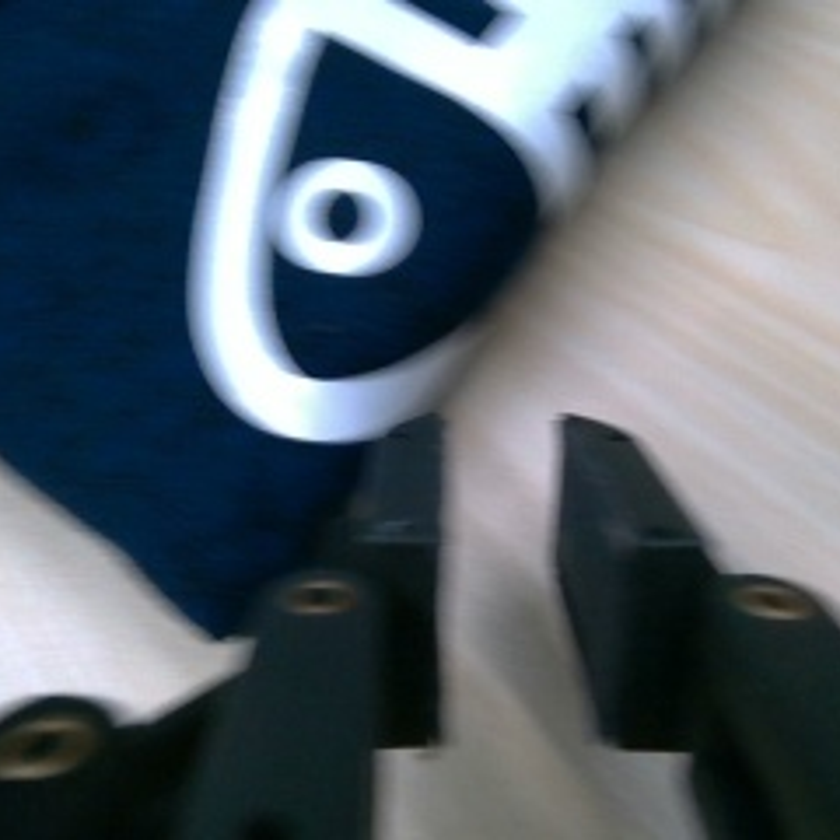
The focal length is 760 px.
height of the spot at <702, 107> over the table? About 0.0 in
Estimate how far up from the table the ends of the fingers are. About 1.0 in
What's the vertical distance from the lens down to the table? About 5.1 in
